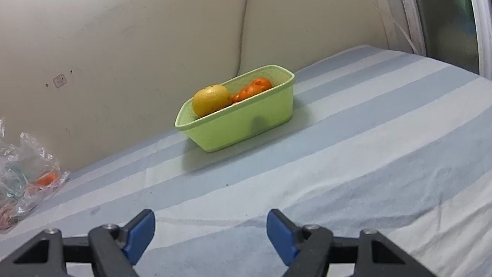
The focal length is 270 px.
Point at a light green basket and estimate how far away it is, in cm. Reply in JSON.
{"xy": [244, 126], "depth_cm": 33.7}
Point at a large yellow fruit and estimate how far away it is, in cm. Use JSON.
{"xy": [211, 99], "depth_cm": 42.0}
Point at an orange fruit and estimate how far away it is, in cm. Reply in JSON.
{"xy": [45, 179], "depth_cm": 56.9}
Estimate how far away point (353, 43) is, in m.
0.512
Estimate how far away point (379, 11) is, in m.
0.472
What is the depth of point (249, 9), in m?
0.485
